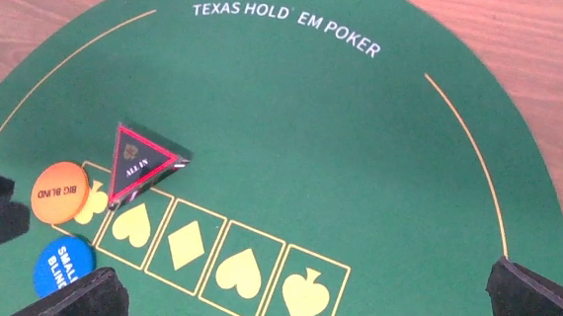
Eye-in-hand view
If the image is read out row by row starting from the top, is the blue disc at (66, 260) reached before the orange disc at (60, 191)?

No

Assuming grippers parked at each side edge of the image and the closer one picks things up, will the left gripper pick up the orange disc at (60, 191)?

Yes

If the orange disc at (60, 191) were shoved to the right across the picture, would it head toward the middle or the edge?

The middle

